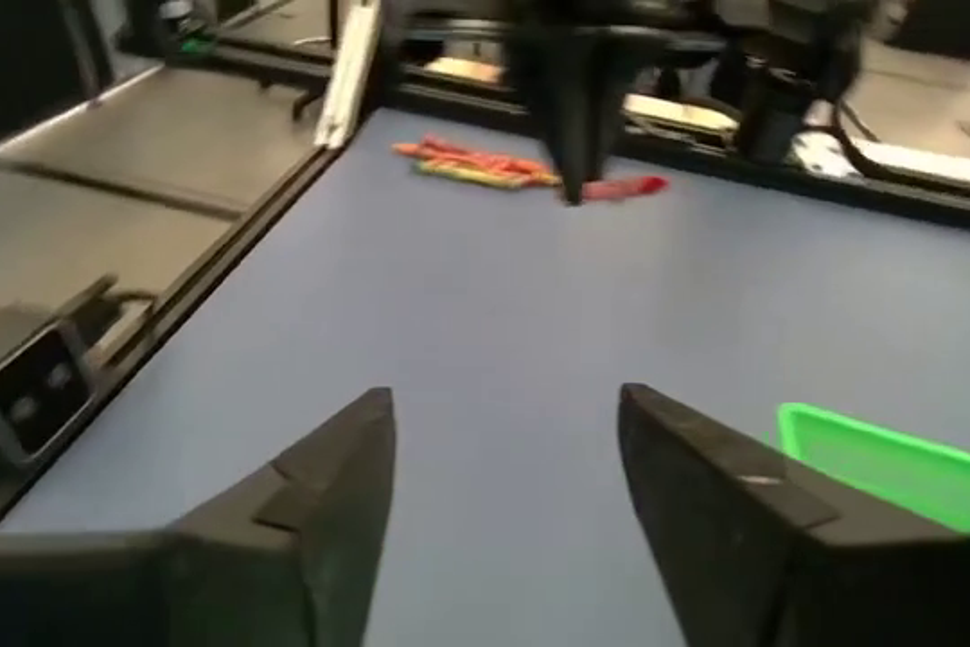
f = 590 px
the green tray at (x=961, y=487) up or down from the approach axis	down
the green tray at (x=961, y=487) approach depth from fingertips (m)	0.094
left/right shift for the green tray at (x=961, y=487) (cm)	right by 18.9
